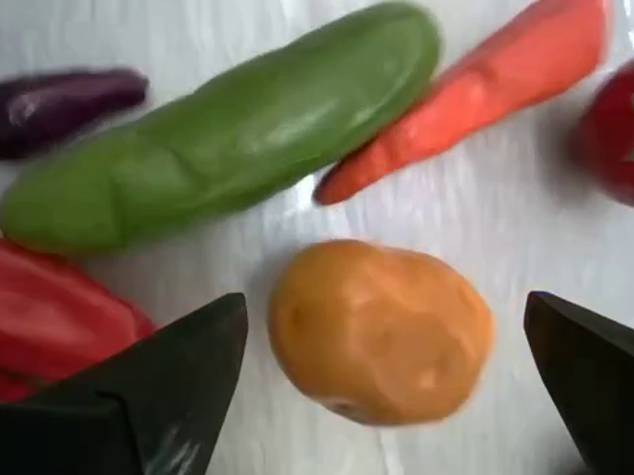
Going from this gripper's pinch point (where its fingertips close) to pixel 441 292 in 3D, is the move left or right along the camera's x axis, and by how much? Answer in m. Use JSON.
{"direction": "right", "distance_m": 0.030}

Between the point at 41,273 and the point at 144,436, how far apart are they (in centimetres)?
10.7

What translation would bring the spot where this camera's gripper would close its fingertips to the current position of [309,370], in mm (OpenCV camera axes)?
(-20, 28, 43)

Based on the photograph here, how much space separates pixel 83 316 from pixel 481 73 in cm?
17.6

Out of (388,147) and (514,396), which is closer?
(388,147)

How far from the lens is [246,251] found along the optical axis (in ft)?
0.62

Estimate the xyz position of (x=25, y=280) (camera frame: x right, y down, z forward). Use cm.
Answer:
(-9.5, 1.4, 14.5)

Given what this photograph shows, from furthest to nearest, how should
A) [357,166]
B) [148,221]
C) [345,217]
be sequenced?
[345,217]
[357,166]
[148,221]

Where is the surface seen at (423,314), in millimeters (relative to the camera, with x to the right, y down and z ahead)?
(39, 28, 153)

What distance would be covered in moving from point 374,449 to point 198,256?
0.13 metres

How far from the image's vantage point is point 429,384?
152mm

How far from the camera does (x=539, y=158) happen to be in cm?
22.2

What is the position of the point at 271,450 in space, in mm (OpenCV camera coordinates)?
(-21, 98, 196)

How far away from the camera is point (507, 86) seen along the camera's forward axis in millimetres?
176

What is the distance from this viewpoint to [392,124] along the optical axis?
16.3 centimetres

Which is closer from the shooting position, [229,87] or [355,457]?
[229,87]

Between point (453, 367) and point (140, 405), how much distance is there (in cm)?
12.2

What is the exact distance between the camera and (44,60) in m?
0.16

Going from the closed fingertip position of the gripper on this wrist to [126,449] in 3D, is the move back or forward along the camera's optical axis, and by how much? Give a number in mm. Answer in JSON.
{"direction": "back", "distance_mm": 48}

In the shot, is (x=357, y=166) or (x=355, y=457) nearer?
(x=357, y=166)

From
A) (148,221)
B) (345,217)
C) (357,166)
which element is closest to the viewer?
(148,221)

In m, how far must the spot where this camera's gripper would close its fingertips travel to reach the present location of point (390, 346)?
0.05

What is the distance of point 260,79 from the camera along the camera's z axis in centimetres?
14.8

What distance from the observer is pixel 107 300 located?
15.5 centimetres

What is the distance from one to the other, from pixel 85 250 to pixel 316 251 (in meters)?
0.08

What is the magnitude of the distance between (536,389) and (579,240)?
0.285ft

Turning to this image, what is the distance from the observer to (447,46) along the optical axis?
0.21 m
